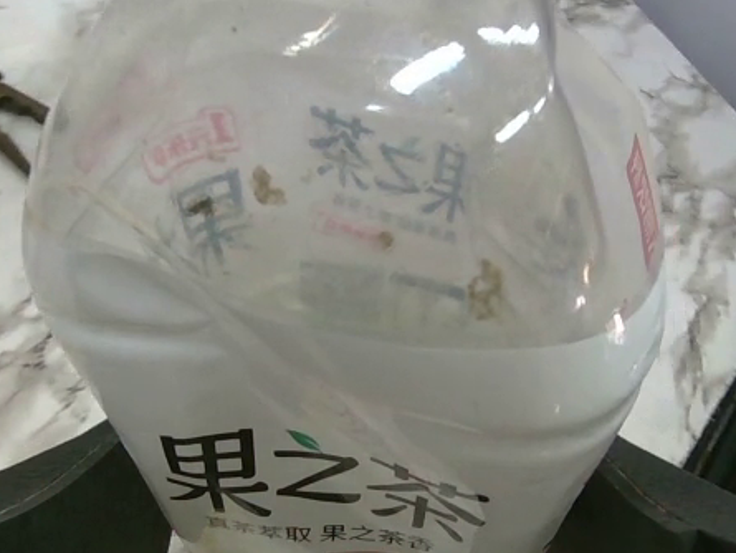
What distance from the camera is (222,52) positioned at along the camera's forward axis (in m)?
0.080

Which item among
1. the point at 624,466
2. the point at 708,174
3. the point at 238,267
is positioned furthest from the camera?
the point at 708,174

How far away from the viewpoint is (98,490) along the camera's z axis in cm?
9.5

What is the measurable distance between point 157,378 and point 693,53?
2.326ft

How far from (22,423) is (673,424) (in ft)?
1.264

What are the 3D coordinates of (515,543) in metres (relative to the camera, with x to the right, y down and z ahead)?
(0.023, 0.041, 0.097)

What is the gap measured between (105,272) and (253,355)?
0.019 meters

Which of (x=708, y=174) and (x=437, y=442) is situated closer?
(x=437, y=442)

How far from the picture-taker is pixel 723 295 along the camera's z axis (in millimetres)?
493

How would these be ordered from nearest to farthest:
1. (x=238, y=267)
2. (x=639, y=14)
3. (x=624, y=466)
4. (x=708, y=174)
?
(x=238, y=267) < (x=624, y=466) < (x=708, y=174) < (x=639, y=14)

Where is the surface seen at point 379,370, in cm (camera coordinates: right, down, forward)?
(0.1, 1.0, 7.2)

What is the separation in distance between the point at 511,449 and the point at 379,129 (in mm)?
41

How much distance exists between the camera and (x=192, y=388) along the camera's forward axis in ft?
0.261

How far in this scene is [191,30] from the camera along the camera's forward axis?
0.083 metres

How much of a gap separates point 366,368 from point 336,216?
0.056 feet

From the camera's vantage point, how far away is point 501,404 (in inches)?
2.84

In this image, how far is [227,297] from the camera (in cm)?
7.0

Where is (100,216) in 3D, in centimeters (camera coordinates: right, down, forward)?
(-3.0, -0.7, 7.3)

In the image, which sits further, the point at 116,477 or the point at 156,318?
the point at 116,477

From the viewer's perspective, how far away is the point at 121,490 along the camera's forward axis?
0.339 feet

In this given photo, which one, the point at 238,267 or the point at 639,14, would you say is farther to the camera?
the point at 639,14

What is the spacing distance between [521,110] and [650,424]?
39.5 centimetres

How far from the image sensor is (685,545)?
0.216 feet
